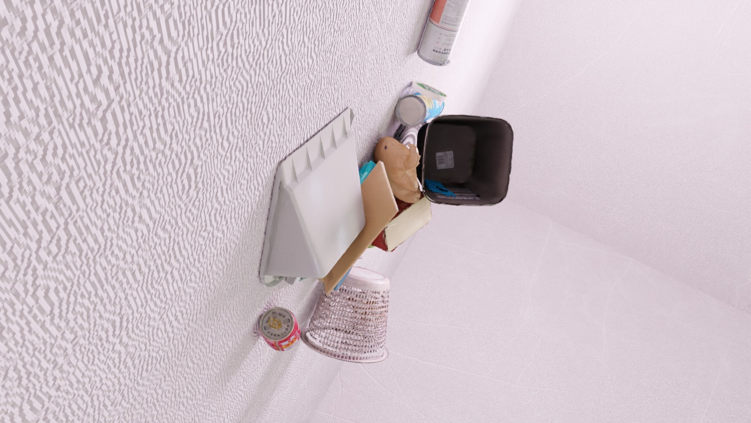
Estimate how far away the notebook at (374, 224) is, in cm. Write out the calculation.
Edge pixels: (383, 162), (328, 293)
True size across the view ≈ 25.2 cm
Size in pixels = √((383 - 328)² + (293 - 162)²) = 142 px
Focal length ≈ 540 px
Distance from the camera = focal length · true size / size in pixels = 540 · 25.2 / 142 = 95.8 cm
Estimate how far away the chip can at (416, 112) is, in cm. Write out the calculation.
Edge pixels: (397, 119), (444, 102)
True size across the view ≈ 11.4 cm
Size in pixels = √((444 - 397)² + (119 - 102)²) = 50 px
Distance from the camera = focal length · true size / size in pixels = 540 · 11.4 / 50 = 123.1 cm
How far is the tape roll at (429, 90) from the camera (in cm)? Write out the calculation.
Edge pixels: (410, 84), (446, 98)
True size across the view ≈ 8.5 cm
Size in pixels = √((446 - 410)² + (98 - 84)²) = 39 px
Distance from the camera = focal length · true size / size in pixels = 540 · 8.5 / 39 = 117.7 cm
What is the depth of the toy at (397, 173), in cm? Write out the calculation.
Edge pixels: (395, 139), (396, 198)
True size across the view ≈ 12.5 cm
Size in pixels = √((396 - 395)² + (198 - 139)²) = 59 px
Distance from the camera = focal length · true size / size in pixels = 540 · 12.5 / 59 = 114.4 cm
